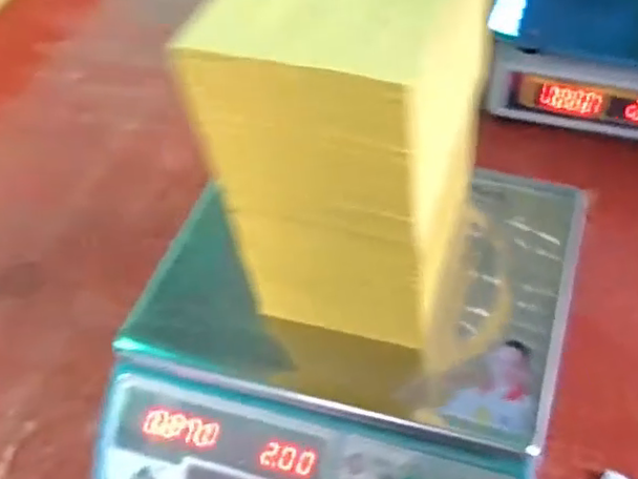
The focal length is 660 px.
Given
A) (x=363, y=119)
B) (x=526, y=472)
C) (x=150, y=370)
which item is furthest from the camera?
(x=150, y=370)

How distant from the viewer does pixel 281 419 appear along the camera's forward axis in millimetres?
464

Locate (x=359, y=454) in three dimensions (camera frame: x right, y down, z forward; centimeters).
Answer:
(2.9, 14.3, 44.1)

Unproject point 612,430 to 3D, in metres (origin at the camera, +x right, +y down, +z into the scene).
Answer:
(0.230, 0.150, 0.485)

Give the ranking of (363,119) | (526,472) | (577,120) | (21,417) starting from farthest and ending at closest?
(577,120) > (21,417) > (526,472) > (363,119)

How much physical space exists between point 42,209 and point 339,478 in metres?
0.429

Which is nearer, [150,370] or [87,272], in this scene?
[150,370]

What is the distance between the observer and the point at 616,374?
50.6 centimetres

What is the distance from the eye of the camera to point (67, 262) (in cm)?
68.8

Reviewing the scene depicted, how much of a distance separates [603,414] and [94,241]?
497 mm

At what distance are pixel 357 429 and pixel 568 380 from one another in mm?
188

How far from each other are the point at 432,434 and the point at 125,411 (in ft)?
0.705

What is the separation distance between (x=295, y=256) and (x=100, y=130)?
41.0 centimetres

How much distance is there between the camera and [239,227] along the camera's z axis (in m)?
0.416

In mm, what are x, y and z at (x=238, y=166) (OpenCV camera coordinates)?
(-40, -40, 378)

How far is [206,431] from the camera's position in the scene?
0.477 meters

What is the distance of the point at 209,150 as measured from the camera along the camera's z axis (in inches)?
14.83

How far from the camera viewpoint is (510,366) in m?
0.430

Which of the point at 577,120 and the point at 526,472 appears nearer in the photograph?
the point at 526,472

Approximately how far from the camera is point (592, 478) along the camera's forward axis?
0.467 m

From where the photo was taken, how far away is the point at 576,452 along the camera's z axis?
1.578ft

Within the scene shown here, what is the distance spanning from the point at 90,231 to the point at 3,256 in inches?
3.11

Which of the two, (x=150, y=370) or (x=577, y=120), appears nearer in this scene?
(x=150, y=370)
